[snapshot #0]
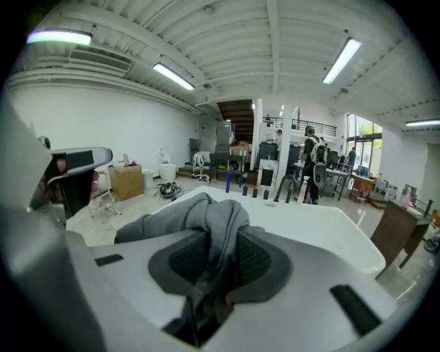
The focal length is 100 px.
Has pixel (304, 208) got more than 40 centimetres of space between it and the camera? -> yes
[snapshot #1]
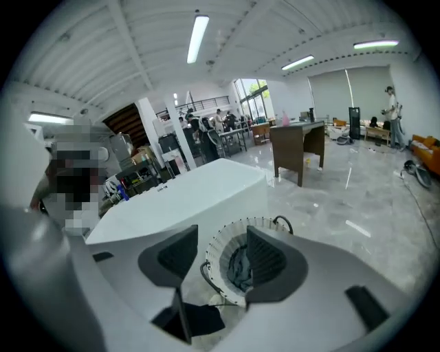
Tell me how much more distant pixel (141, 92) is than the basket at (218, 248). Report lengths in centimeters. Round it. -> 146 centimetres
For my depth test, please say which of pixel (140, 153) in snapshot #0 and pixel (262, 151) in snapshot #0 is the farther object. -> pixel (262, 151) in snapshot #0
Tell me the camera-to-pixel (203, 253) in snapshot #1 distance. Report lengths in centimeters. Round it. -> 51 centimetres
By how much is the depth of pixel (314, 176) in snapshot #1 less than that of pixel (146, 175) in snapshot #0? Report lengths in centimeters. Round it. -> 102 centimetres
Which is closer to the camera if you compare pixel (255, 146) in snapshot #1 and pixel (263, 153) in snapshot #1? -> pixel (263, 153) in snapshot #1
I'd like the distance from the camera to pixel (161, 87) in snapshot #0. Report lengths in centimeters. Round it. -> 230 centimetres
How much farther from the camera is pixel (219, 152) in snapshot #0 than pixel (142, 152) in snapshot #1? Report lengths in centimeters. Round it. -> 116 centimetres
